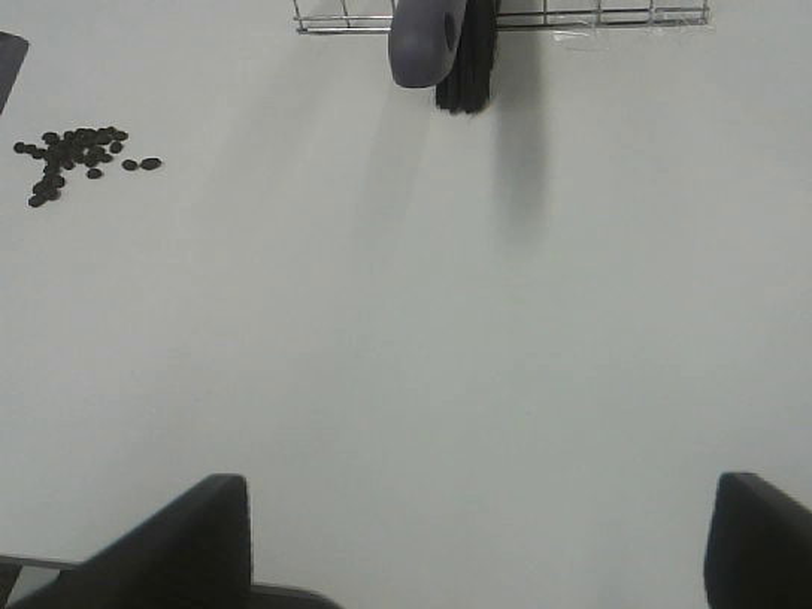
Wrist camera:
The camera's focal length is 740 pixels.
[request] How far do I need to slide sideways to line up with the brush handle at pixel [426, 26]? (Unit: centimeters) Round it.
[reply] left: 2 cm
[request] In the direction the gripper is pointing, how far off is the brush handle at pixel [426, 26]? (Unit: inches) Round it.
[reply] about 10 in
